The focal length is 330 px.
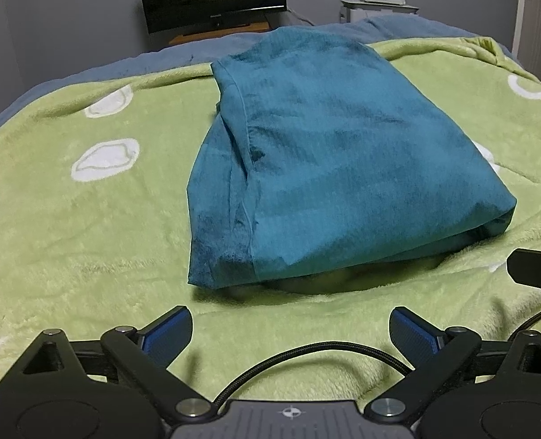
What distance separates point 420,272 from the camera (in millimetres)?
280

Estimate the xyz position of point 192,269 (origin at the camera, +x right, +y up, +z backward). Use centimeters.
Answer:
(-6.4, -4.0, -26.4)

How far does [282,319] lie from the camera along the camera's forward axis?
23.5 cm

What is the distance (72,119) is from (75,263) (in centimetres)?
46.0

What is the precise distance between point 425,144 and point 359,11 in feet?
6.674

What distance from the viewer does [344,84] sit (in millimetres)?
368

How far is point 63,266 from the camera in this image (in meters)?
0.311

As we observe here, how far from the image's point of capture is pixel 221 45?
89.2 centimetres

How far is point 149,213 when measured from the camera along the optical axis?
0.370m

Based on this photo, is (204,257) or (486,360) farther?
(204,257)

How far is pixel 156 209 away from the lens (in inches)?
14.74

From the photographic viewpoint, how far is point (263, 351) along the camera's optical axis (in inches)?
8.33

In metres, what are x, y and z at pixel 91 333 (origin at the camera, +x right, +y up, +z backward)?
(-0.158, -0.097, -0.247)

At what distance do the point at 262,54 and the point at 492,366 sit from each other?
1.622ft

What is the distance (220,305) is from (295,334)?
0.074 meters

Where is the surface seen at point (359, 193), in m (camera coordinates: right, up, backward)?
(0.072, 0.021, -0.262)

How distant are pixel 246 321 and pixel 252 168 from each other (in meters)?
0.138

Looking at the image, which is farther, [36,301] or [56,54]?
[56,54]

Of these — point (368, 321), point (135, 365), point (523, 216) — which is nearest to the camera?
point (135, 365)

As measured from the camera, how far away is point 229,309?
25.7 cm

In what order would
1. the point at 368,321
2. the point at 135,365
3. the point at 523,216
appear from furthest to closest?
the point at 523,216 → the point at 368,321 → the point at 135,365

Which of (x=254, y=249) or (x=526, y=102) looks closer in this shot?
(x=254, y=249)

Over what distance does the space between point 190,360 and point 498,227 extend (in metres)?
0.308
